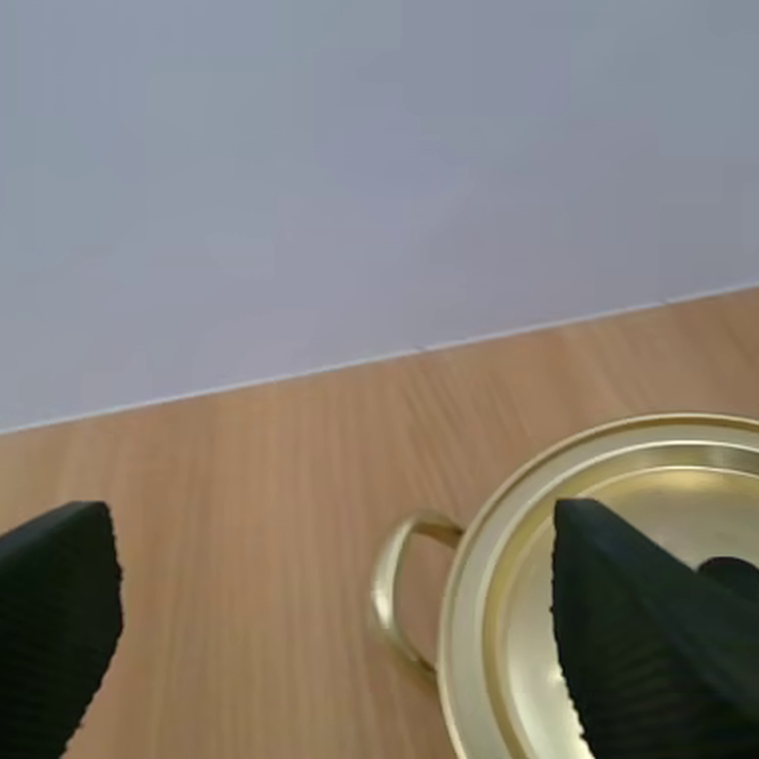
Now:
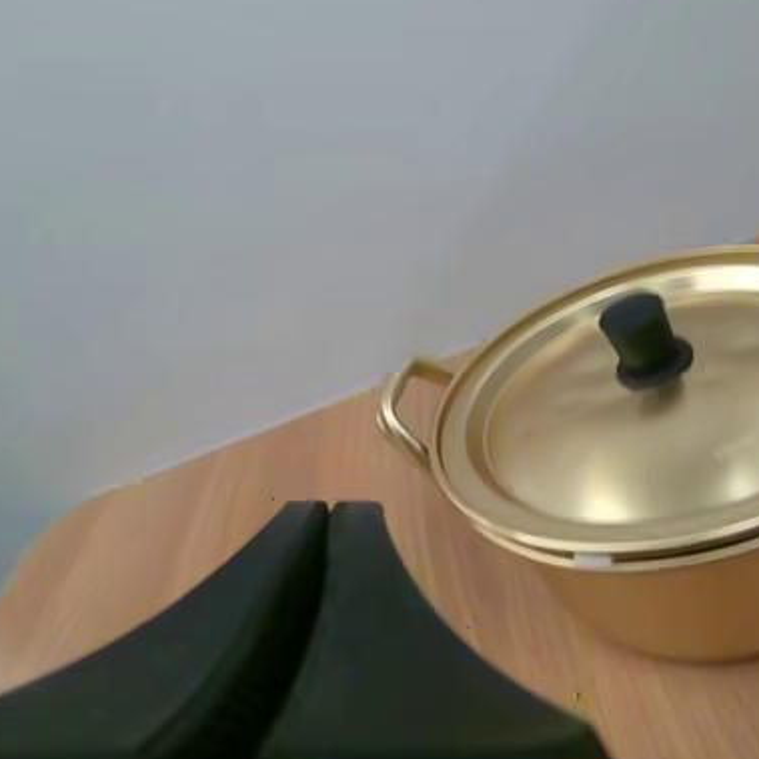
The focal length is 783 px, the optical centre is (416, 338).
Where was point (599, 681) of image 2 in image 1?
out of view
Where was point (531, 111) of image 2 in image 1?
[552, 118]
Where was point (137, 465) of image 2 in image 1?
out of view
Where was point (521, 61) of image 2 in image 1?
[560, 58]
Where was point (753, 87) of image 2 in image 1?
out of view
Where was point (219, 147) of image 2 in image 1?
[134, 81]
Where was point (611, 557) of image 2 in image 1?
out of view
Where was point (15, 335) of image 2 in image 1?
out of view
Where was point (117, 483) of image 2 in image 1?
out of view
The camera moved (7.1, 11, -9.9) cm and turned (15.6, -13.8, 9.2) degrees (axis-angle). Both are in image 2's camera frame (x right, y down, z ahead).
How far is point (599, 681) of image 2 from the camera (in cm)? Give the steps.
Same point in image 1: out of view, so can't triangulate
Depth: about 26.5 cm
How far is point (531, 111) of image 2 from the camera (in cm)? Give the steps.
Same point in image 1: (552, 118)
Lens distortion: small
Without the rotation = (552, 118) rotated by (-15.6, 13.8, -9.2) degrees = (727, 295)
Shift in x = 727 - 531 = 196 px
Pixels from centre = 727 - 416 = 311 px
Depth = (focal length * move right - pixels from centre * move ahead) / shift = (783 * 7.1 - 311 * (-9.9)) / 196 = (5559.3 - (-3078.9)) / 196 = 8638.2 / 196 = 44.1 cm
